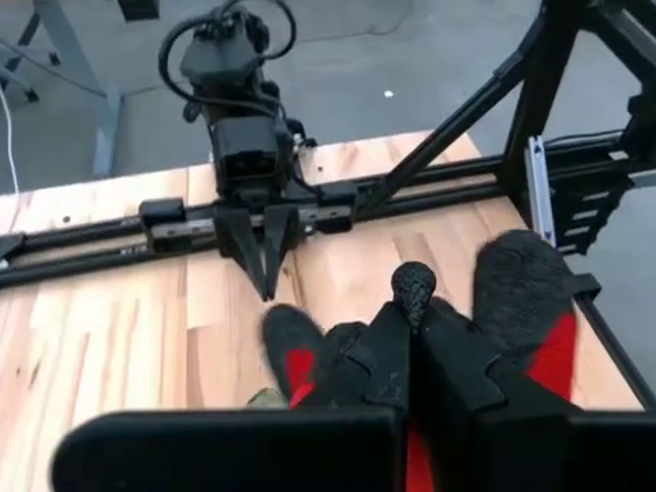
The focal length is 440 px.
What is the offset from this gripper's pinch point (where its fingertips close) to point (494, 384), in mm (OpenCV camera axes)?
(4, 0, -45)

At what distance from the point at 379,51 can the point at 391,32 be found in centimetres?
27.3

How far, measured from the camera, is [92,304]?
0.58 metres

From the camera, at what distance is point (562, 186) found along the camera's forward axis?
0.65 m

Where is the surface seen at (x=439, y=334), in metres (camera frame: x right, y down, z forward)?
(0.022, 0.017, 0.084)

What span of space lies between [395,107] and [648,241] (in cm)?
135.0

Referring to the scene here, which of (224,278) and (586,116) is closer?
(224,278)

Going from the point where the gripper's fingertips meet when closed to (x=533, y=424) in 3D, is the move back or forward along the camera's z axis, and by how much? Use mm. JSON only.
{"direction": "back", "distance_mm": 68}

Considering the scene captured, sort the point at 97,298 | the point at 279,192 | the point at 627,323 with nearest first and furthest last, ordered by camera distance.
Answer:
the point at 279,192 → the point at 97,298 → the point at 627,323

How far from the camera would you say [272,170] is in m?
0.38

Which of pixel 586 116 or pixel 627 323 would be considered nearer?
pixel 627 323

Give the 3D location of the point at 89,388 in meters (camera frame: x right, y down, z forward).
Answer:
(-0.260, 0.157, 0.507)

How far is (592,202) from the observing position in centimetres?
68.6

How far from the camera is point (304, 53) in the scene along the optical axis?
107.72 inches

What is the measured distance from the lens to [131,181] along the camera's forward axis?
72.7 cm

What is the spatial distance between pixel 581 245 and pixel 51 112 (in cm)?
261.3

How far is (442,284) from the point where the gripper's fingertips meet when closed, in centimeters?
47.1

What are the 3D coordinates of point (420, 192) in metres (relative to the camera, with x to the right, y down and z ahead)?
(0.140, -0.081, 0.658)

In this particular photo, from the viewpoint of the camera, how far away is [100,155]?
2.10 metres

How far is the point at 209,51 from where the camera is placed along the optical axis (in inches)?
14.84

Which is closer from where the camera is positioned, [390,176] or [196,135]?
[390,176]

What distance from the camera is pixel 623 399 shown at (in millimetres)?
446

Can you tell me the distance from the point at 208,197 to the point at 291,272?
0.660ft

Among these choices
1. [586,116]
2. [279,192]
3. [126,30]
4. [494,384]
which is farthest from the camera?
[126,30]

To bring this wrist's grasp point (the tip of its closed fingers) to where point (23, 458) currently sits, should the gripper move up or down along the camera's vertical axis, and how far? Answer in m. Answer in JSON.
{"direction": "down", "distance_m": 0.191}

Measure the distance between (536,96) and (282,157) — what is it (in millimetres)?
350

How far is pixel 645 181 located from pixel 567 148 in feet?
5.09
